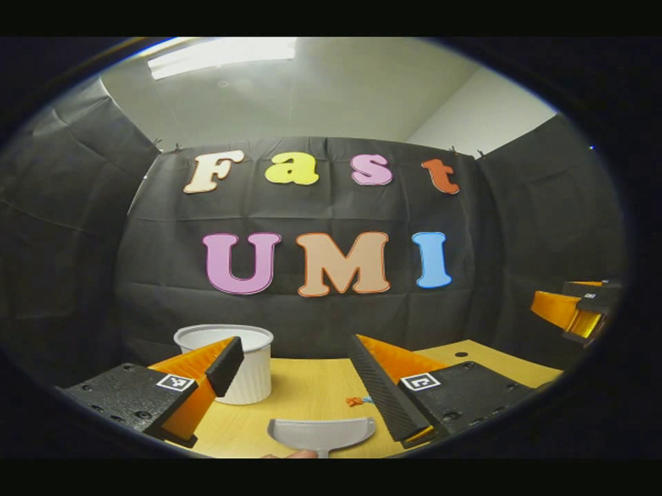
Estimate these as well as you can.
Given 40 inches, is the spot at pixel (x=455, y=314) nearer the camera than that? Write 1 for yes and 0 for no.
1
From this vantage point, how far off is the spot at pixel (x=445, y=368)? Measure in inches. No need to be exact. Reply in plain English.
Its depth is about 3 inches.
need distance the spot at pixel (x=152, y=389) to the spot at pixel (x=455, y=314)
Measure in inches. No need to be exact. Reply in plain English.
About 32 inches, straight-line.
Could you check if the spot at pixel (x=152, y=389) is closer to the camera than 1 inch? Write 1 for yes and 0 for no.
0
Along the viewing direction, how far away is the spot at pixel (x=156, y=384)? Measure in inches. No need to be exact. Reply in plain English.
2 inches or so.
Relative to the camera, is the spot at pixel (x=174, y=395) farther off than the spot at pixel (x=370, y=386)? Write 1 for yes and 0 for no.
0
What's the straight distance from the spot at pixel (x=370, y=386) over to the spot at pixel (x=452, y=386)? Measure in inches. No need to be exact. Reply in plain English.
2 inches
What's the camera's distance to the spot at pixel (x=452, y=386)? Measure in inches. No need to be exact. Reply in plain English.
Close to 2 inches.
